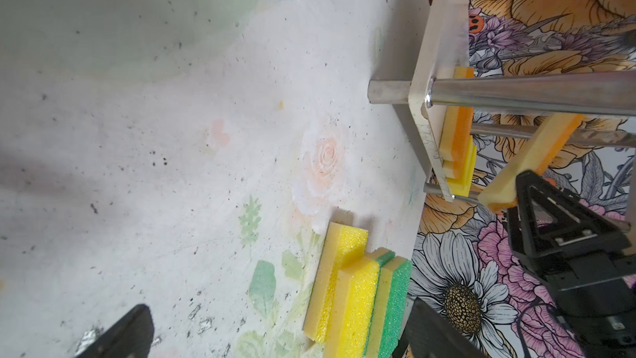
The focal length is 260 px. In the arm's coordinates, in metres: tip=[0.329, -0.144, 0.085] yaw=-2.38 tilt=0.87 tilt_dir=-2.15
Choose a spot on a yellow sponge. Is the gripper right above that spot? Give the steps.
Yellow sponge: at (345, 239)
Going straight down, the gripper lands at: (174, 241)
Error right in the picture ≈ 0.173 m
Error up in the picture ≈ -0.071 m
Picture right, in the arm's axes = (cos(yaw), sin(yaw)) = (cos(-2.38), sin(-2.38)) = (-0.724, -0.690)
Picture up, in the arm's axes = (-sin(yaw), cos(yaw)) = (0.690, -0.724)
Move = error right × picture right + error up × picture up = 0.173 × (-0.724, -0.690) + (-0.071) × (0.690, -0.724) = (-0.174, -0.068) m
Target = tip + move = (0.329, -0.144) + (-0.174, -0.068) = (0.155, -0.212) m
Length of the move = √((-0.174)² + (-0.068)²) = 0.187 m
Lined up (within 0.02 m)? 0.187 ≥ 0.02, so no
